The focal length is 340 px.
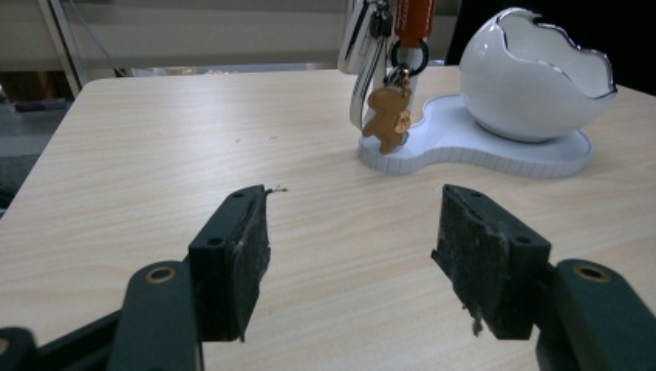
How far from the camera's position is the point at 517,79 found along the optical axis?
0.274m

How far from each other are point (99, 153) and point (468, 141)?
31.8 centimetres

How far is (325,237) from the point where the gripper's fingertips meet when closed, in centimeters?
10.2

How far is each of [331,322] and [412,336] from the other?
3.9 cm

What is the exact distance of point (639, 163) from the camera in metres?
0.344

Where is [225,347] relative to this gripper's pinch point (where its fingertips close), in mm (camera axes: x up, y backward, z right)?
(-64, -35, -55)

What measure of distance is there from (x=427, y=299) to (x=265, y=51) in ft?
5.151

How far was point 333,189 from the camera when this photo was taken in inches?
10.10

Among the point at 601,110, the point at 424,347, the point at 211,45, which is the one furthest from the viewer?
the point at 211,45

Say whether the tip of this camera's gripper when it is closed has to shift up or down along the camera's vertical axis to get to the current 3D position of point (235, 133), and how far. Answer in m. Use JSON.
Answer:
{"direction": "up", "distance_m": 0.057}

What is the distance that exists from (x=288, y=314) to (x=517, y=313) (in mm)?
116

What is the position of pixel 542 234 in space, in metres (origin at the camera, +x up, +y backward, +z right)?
(-0.034, -0.233, 0.150)

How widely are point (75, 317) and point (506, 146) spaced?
1.119 ft

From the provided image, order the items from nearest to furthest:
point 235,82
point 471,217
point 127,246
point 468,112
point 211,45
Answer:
point 471,217 → point 127,246 → point 468,112 → point 235,82 → point 211,45

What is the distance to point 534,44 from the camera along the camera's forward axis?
1.138 ft

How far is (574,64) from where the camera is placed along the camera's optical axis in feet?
1.113

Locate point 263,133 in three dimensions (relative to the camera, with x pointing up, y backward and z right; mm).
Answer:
(50, -322, -61)

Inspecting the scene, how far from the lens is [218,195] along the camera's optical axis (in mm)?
237

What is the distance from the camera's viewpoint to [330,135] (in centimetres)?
33.0

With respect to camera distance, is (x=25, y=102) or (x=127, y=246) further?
(x=25, y=102)

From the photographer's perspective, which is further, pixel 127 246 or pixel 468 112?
pixel 468 112

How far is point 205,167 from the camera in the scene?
265mm

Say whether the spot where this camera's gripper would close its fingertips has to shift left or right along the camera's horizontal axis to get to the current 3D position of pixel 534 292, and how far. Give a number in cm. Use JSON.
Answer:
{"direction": "right", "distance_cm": 3.4}

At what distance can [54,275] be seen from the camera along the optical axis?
16.9 cm

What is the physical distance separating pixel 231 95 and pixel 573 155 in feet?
1.193

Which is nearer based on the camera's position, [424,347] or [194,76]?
[424,347]

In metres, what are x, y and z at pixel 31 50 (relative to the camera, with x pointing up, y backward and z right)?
(0.500, -1.228, -1.090)
